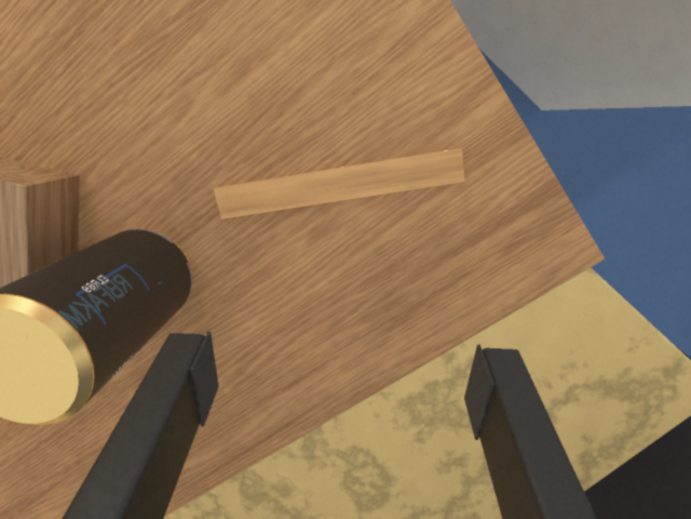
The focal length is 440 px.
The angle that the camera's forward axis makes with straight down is 19°.
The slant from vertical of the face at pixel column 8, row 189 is 90°.
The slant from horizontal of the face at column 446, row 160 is 0°.
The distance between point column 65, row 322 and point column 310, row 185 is 6 in.
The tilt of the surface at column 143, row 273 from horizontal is 90°.
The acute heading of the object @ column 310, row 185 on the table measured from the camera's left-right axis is 9°.
